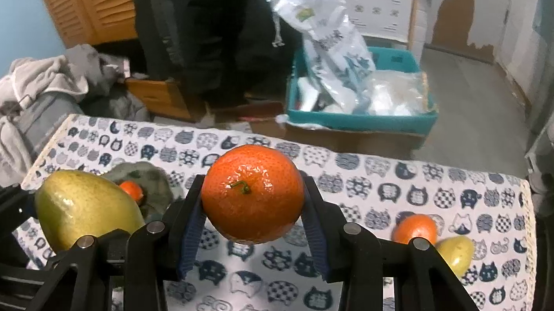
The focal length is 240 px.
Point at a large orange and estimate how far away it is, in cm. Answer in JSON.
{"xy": [253, 194], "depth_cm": 8.9}
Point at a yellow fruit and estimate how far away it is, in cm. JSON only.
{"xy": [75, 203], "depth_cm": 10.2}
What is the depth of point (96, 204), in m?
0.110
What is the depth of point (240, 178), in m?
0.093
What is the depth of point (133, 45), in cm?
95.9
